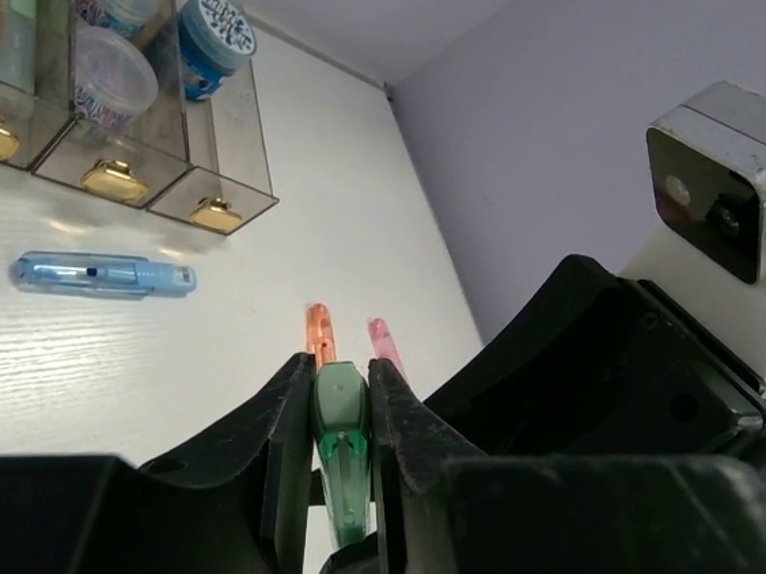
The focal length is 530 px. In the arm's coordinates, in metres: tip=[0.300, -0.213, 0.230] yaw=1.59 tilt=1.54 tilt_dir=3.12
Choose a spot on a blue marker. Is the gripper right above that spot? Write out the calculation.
Blue marker: pixel (98, 274)
Going straight down, the gripper lands at: (23, 510)
Offset right in the image ~ -0.009 m (as if seen from straight overhead; perspective puts the point's pixel right of the landing spot)
Offset up in the image ~ 0.141 m
Image right, in the arm's axes = (cos(yaw), sin(yaw)) = (cos(1.59), sin(1.59)) = (-0.019, 1.000)
Image up, in the arm's axes = (-sin(yaw), cos(yaw)) = (-1.000, -0.019)
Move = offset right * image right + offset up * image up = -0.009 * (-0.019, 1.000) + 0.141 * (-1.000, -0.019) = (-0.141, -0.012) m
Goal = tip + move = (0.300, -0.213) + (-0.141, -0.012) = (0.159, -0.225) m
Distance to move = sqrt((-0.141)**2 + (-0.012)**2) = 0.142 m
Lined up (within 0.02 m)? 0.142 >= 0.02, so no
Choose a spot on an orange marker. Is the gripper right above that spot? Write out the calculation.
Orange marker: pixel (319, 324)
Going straight down, the gripper lands at: (23, 510)
Offset right in the image ~ 0.187 m
Offset up in the image ~ 0.204 m
Image right, in the arm's axes = (cos(yaw), sin(yaw)) = (cos(1.59), sin(1.59)) = (-0.019, 1.000)
Image up, in the arm's axes = (-sin(yaw), cos(yaw)) = (-1.000, -0.019)
Move = offset right * image right + offset up * image up = 0.187 * (-0.019, 1.000) + 0.204 * (-1.000, -0.019) = (-0.208, 0.183) m
Goal = tip + move = (0.300, -0.213) + (-0.208, 0.183) = (0.092, -0.030) m
Distance to move = sqrt((-0.208)**2 + 0.183**2) = 0.277 m
Lined up (within 0.02 m)? 0.277 >= 0.02, so no
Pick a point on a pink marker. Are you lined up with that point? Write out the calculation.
Pink marker: pixel (382, 341)
Going straight down, the gripper lands at: (23, 510)
Offset right in the image ~ 0.281 m
Offset up in the image ~ 0.232 m
Image right, in the arm's axes = (cos(yaw), sin(yaw)) = (cos(1.59), sin(1.59)) = (-0.019, 1.000)
Image up, in the arm's axes = (-sin(yaw), cos(yaw)) = (-1.000, -0.019)
Move = offset right * image right + offset up * image up = 0.281 * (-0.019, 1.000) + 0.232 * (-1.000, -0.019) = (-0.237, 0.277) m
Goal = tip + move = (0.300, -0.213) + (-0.237, 0.277) = (0.063, 0.064) m
Distance to move = sqrt((-0.237)**2 + 0.277**2) = 0.365 m
Lined up (within 0.02 m)? 0.365 >= 0.02, so no
